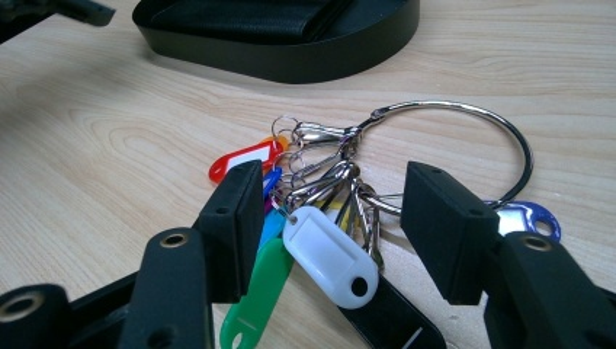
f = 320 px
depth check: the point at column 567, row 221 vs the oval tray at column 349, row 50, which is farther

The oval tray at column 349, row 50 is more distant.

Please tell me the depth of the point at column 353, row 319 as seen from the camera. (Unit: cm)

Looks like 11.5 cm.

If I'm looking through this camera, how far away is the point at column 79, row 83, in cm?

It's 31.3 cm away.

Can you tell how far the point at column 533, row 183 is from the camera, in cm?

It's 14.0 cm away.

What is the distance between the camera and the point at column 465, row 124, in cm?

Looks like 17.0 cm.

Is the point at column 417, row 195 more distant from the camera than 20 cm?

No

